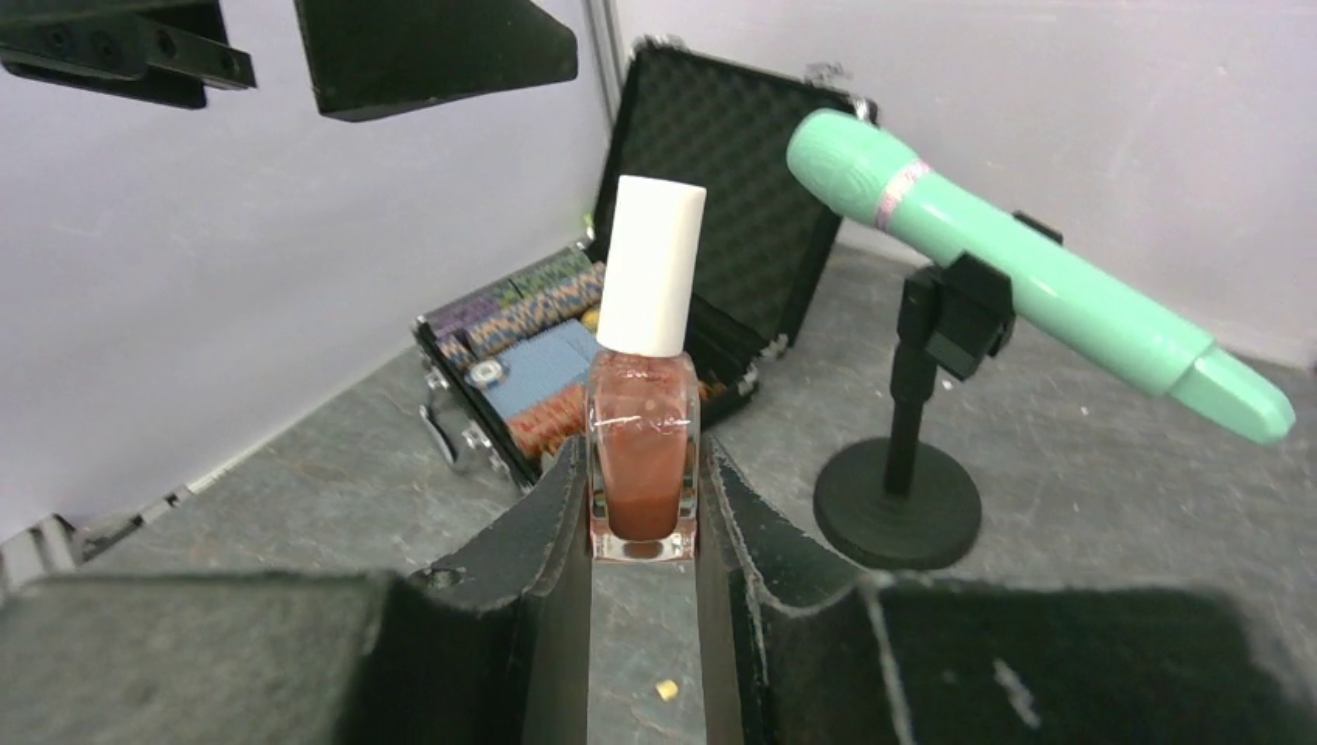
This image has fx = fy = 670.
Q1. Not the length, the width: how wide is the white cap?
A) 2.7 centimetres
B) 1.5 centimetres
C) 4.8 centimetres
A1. B

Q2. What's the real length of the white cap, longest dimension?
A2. 3.1 centimetres

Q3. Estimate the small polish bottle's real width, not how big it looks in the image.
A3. 1.9 centimetres

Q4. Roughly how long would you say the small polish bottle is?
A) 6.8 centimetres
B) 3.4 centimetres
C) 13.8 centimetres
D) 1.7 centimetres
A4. A

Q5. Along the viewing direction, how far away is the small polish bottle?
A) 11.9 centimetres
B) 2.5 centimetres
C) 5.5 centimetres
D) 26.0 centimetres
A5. A

